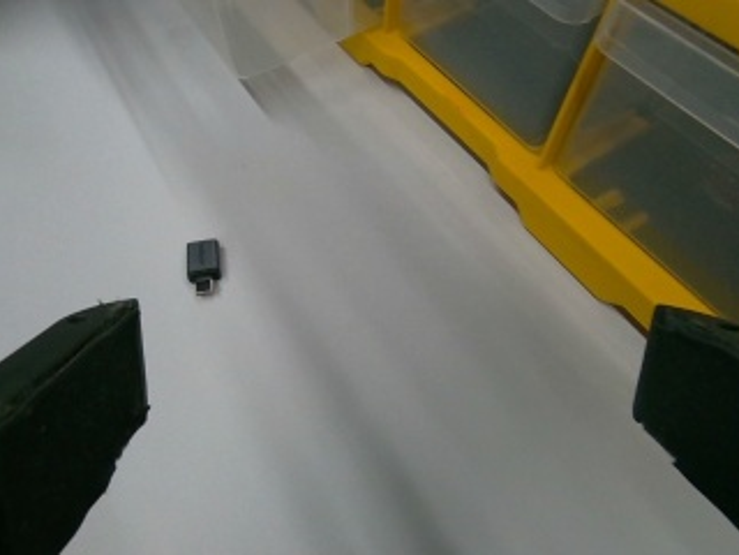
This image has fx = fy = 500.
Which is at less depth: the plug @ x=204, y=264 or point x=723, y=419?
point x=723, y=419
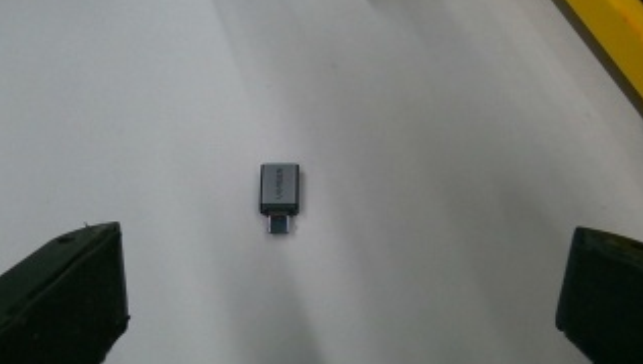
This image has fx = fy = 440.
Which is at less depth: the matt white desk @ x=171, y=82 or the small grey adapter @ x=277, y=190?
small grey adapter
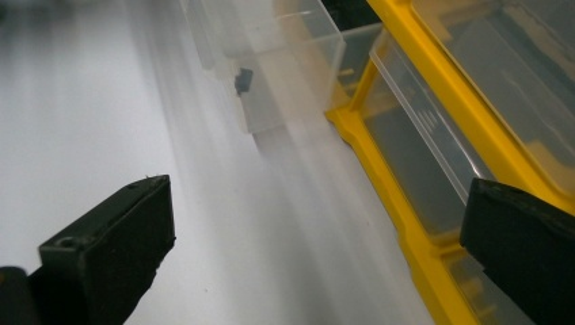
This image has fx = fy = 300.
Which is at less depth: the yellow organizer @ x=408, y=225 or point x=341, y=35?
point x=341, y=35
